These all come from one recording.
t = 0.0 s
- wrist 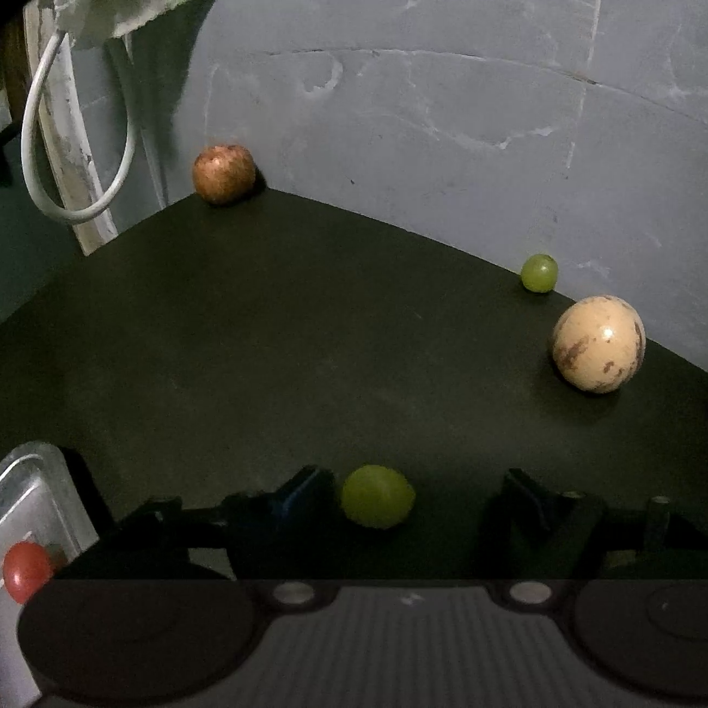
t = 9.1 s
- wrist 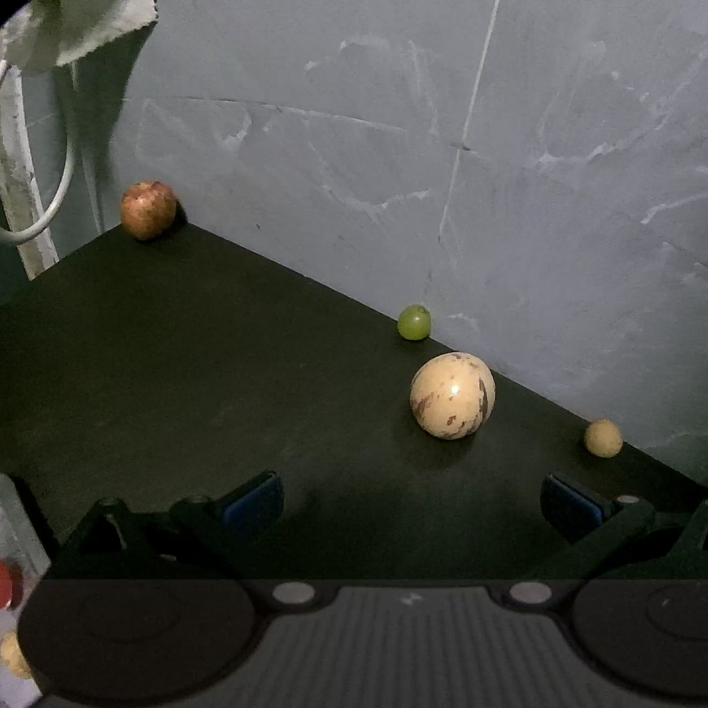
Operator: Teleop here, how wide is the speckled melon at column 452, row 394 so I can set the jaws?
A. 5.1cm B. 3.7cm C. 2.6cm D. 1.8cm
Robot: A
